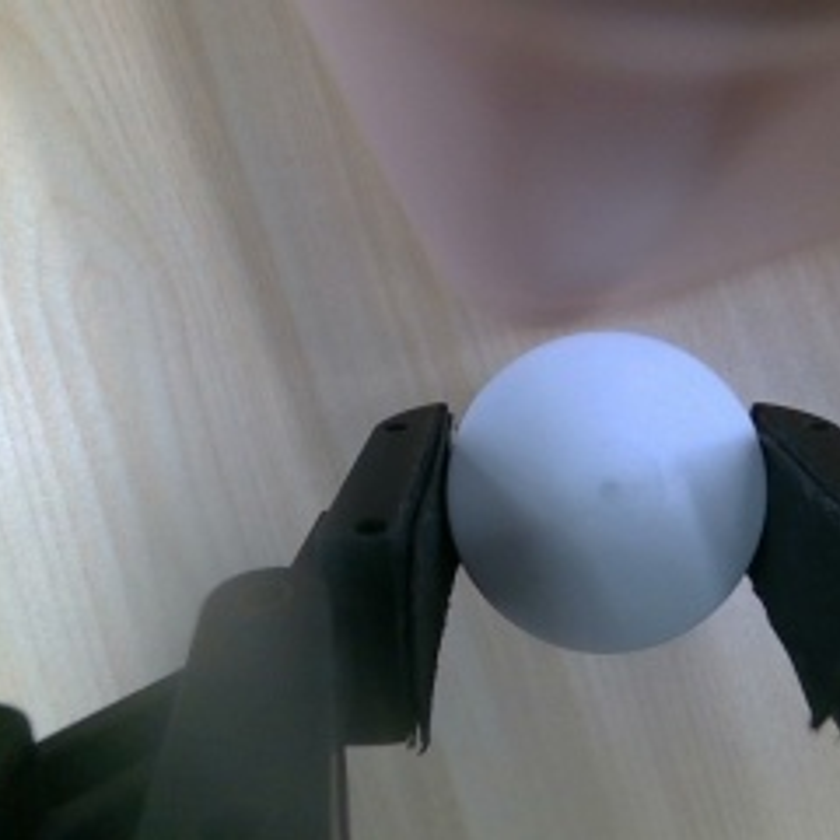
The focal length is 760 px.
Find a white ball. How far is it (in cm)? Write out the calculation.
Pixel: (607, 460)
Edge pixels: (449, 491), (764, 491)
Size in pixels = 764 - 449 = 315 px
Actual size ≈ 3.9 cm
Distance = focal length * actual size / size in pixels = 760 * 3.9 / 315 = 9.4 cm
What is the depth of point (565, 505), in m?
0.090
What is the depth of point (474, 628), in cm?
14.9
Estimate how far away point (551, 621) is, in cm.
9.4
